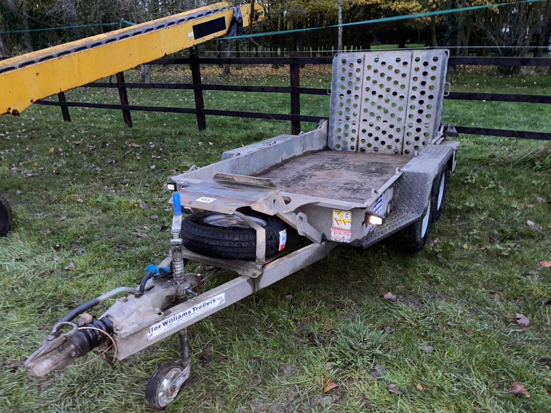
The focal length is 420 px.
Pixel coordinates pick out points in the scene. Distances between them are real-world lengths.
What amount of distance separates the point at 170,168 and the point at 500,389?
5393 mm

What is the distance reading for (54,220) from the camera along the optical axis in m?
4.93

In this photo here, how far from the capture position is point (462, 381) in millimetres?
2600

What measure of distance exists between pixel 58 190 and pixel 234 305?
12.6ft

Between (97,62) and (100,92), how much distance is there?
12000 millimetres

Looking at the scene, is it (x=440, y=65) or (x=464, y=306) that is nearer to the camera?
(x=464, y=306)

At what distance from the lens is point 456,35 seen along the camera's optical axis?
861 inches

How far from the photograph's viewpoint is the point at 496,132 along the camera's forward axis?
19.7ft

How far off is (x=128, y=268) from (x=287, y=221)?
191cm

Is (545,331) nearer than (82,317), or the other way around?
(82,317)

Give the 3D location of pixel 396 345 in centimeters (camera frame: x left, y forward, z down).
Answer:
(-83, 291, 96)

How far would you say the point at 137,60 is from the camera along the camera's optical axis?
5.33 meters

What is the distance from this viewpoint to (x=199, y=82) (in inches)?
329

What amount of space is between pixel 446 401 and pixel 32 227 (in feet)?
14.5

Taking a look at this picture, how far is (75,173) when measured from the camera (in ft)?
21.8

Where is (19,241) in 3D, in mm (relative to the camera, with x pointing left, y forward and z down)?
(2595, 4289, 359)

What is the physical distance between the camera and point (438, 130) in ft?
16.5

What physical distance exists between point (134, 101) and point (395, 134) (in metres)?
9.94

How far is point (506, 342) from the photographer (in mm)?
2902

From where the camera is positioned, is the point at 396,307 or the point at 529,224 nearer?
the point at 396,307

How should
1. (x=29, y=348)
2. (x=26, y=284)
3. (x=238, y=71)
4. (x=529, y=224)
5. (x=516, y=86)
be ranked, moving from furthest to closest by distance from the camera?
1. (x=238, y=71)
2. (x=516, y=86)
3. (x=529, y=224)
4. (x=26, y=284)
5. (x=29, y=348)

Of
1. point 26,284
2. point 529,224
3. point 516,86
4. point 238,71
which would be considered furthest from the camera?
point 238,71

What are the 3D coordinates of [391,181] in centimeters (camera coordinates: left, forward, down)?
(-90, 328, -19)
